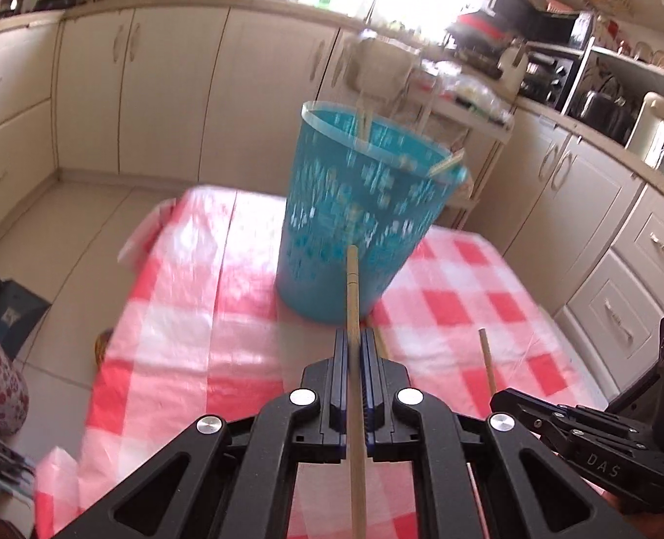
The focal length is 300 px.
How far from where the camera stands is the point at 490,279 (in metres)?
0.396

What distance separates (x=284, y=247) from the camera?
0.799 ft

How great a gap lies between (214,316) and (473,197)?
99.8 centimetres

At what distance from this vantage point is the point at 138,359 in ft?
0.573

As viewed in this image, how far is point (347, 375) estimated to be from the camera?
3.79 inches

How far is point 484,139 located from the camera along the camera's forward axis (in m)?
0.968

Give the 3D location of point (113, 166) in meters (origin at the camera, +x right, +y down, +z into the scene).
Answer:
(-0.890, -0.405, 0.926)

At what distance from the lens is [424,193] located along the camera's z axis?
173 mm

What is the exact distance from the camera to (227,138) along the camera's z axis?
950 millimetres

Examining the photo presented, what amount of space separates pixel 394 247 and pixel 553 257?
2.779 feet

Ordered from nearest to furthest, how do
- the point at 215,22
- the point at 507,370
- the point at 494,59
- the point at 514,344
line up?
the point at 507,370
the point at 514,344
the point at 215,22
the point at 494,59

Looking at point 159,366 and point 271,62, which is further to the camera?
point 271,62

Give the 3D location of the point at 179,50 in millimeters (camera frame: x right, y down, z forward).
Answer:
(-518, -714, 699)

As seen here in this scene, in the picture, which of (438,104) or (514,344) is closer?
(514,344)

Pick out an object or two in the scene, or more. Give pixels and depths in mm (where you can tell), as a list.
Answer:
- red-and-white checked table [195, 363]: 192 mm
- wooden chopstick [352, 296]
- blue perforated basket [361, 217]: 184 mm

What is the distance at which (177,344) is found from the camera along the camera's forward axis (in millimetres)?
198

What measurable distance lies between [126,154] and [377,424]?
126.5cm

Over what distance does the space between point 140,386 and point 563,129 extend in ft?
3.819
